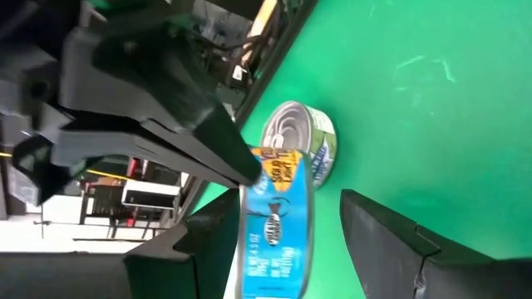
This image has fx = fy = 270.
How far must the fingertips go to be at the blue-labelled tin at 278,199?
0.6 cm.
